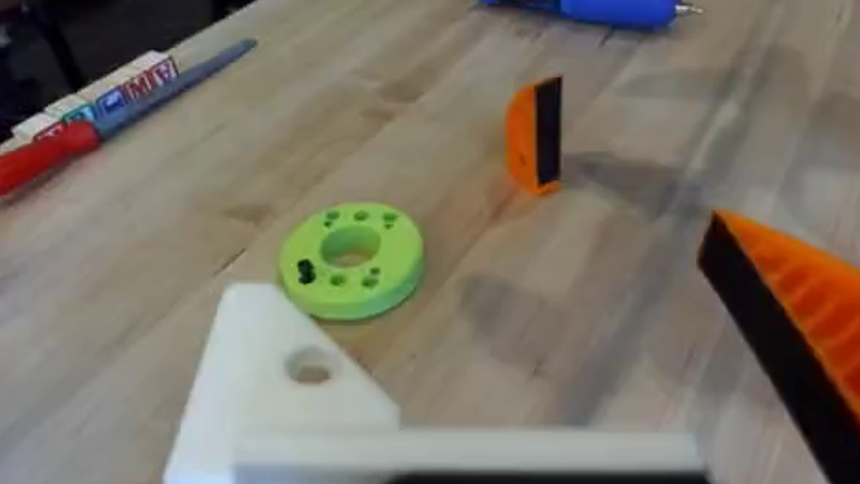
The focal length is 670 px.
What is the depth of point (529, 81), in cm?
57.7
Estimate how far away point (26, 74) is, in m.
2.94
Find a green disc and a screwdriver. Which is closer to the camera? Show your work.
Green disc: at (350, 254), depth ≈ 43.0 cm
Screwdriver: at (632, 2), depth ≈ 60.1 cm
Depths: 43.0 < 60.1
Closer: green disc
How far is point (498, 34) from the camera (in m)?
0.66
